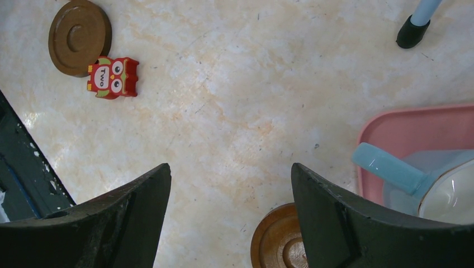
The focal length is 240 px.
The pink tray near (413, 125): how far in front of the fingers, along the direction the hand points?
6.9 cm
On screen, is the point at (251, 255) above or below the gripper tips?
below
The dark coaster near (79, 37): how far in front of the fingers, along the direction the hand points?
25.1 cm
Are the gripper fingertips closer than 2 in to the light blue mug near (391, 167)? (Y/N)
N
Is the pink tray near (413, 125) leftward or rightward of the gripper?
right
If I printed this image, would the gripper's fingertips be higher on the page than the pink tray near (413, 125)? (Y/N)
N
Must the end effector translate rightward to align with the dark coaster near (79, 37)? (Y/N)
N
